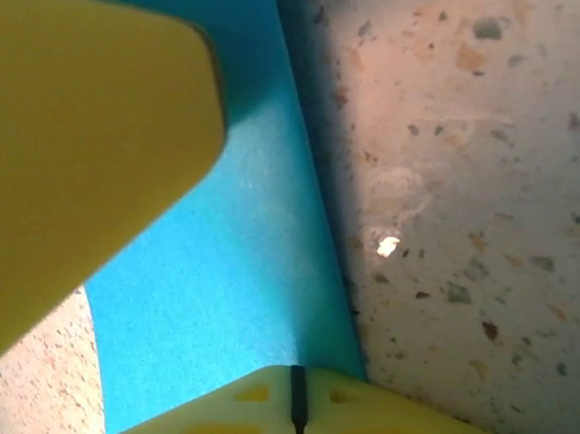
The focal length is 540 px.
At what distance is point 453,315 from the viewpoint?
0.069 meters

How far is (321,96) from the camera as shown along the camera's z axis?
71 mm

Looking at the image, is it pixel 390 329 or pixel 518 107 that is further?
pixel 390 329

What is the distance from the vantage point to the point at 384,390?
0.263ft

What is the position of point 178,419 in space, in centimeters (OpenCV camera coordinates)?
(-1.5, 2.7, 7.2)

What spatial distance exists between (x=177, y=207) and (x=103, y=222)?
56 mm

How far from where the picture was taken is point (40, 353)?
202 mm

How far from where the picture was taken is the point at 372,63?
64mm

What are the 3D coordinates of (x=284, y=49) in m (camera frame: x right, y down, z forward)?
(-0.001, -0.023, 0.072)

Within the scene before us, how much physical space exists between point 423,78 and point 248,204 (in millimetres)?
38

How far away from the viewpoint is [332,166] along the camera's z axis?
2.92 inches

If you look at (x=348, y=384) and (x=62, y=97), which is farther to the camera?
(x=348, y=384)

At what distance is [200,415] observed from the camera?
0.240 feet

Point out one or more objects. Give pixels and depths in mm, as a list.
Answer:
- sheet [224, 273]: 99 mm

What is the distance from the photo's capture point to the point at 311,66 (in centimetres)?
7.1

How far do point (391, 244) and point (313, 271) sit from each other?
1.5 cm

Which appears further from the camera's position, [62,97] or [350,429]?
[350,429]

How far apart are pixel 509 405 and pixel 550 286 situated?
0.061 ft
